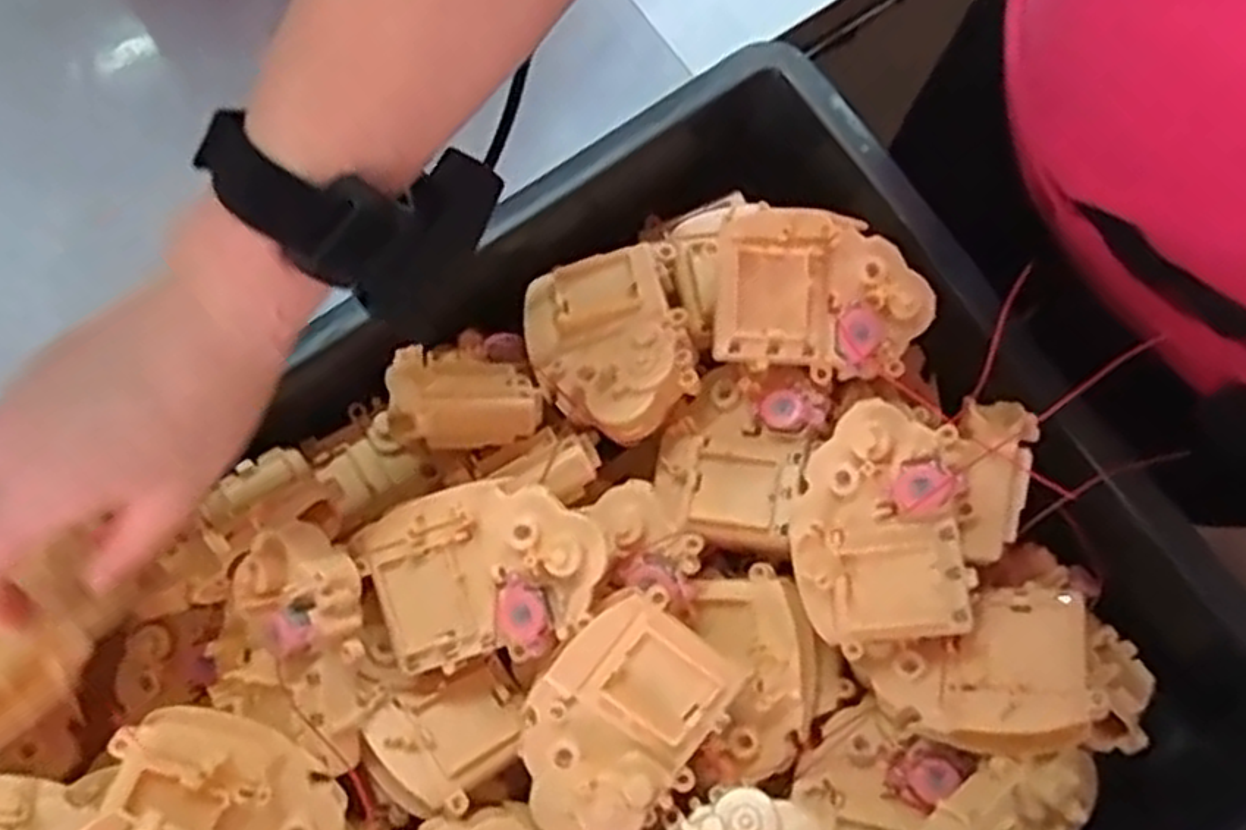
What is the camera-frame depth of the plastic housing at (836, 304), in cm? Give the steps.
Edges: (715, 296), (935, 297)
Actual span across the view ≈ 9.8 cm
Span in pixels = √((935 - 715)² + (297 - 296)²) = 220 px
Focal length ≈ 1010 px
Depth = focal length × actual span / span in pixels = 1010 × 9.8 / 220 = 45.0 cm
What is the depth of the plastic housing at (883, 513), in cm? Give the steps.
Edges: (862, 400), (862, 654)
Actual span across the view ≈ 10.5 cm
Span in pixels = 654 - 400 = 254 px
Depth = focal length × actual span / span in pixels = 1010 × 10.5 / 254 = 41.8 cm
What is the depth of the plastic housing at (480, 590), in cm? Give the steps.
Edges: (355, 554), (609, 554)
Actual span across the view ≈ 10.2 cm
Span in pixels = 609 - 355 = 254 px
Depth = focal length × actual span / span in pixels = 1010 × 10.2 / 254 = 40.6 cm
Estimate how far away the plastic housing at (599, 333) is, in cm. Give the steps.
Edges: (572, 263), (650, 436)
Actual span across the view ≈ 8.8 cm
Span in pixels = √((650 - 572)² + (436 - 263)²) = 190 px
Depth = focal length × actual span / span in pixels = 1010 × 8.8 / 190 = 46.8 cm
